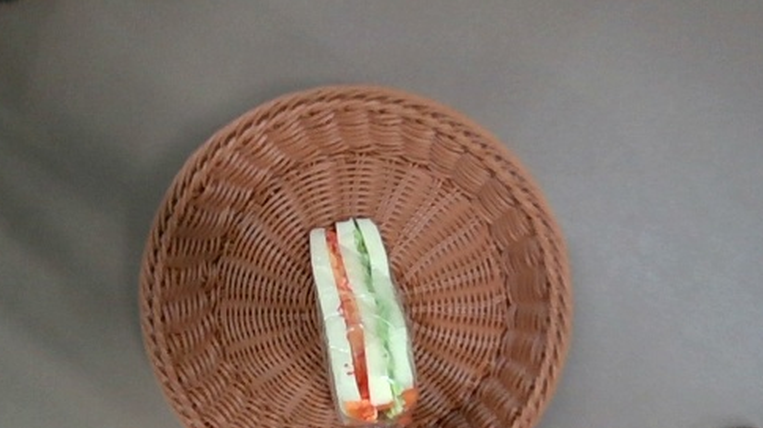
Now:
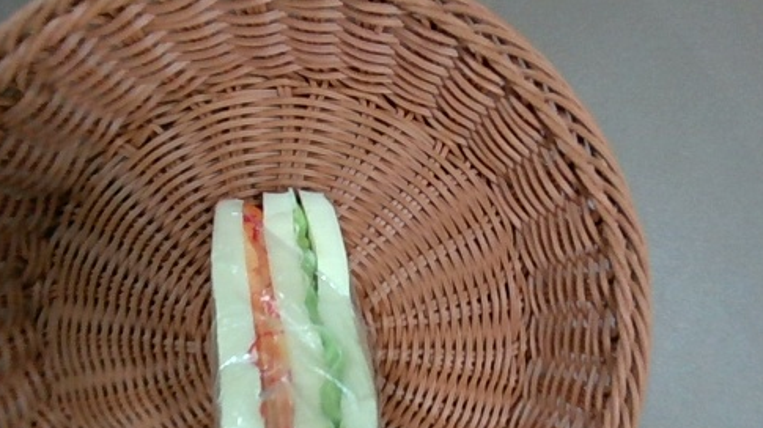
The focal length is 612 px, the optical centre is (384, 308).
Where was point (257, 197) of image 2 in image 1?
[332, 225]
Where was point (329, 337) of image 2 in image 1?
[378, 298]
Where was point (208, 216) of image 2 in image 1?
[305, 239]
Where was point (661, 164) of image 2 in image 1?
[580, 172]
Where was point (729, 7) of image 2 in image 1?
[610, 68]
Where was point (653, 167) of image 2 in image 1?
[575, 174]
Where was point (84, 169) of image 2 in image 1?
[233, 221]
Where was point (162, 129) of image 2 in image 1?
[274, 193]
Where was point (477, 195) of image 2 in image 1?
[463, 207]
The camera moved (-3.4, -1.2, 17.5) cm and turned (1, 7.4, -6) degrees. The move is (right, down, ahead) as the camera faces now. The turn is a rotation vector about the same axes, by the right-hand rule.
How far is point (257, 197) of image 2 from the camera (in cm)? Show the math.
Same point in image 1: (332, 225)
Lens distortion: small
Without the rotation = (332, 225) rotated by (-1, -7.4, 6) degrees = (260, 225)
Parallax in y = 225 - 197 = 28 px
Pixels from centre = 225 - 308 = -83 px
Depth = (focal length × move down - pixels from centre × move ahead) / parallax = (612 × (-1.2) - (-83) × 17.5) / 28 = (-734.4 - (-1452.5)) / 28 = 718.1 / 28 = 25.6 cm
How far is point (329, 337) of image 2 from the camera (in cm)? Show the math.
Same point in image 1: (378, 298)
Lens distortion: small
Without the rotation = (378, 298) rotated by (-1, -7.4, 6) degrees = (299, 304)
Parallax in y = 304 - 337 = -33 px
Pixels from centre = 304 - 308 = -4 px
Depth = (focal length × move down - pixels from centre × move ahead) / parallax = (612 × (-1.2) - (-4) × 17.5) / (-33) = (-734.4 - (-70)) / (-33) = -664.4 / (-33) = 20.1 cm
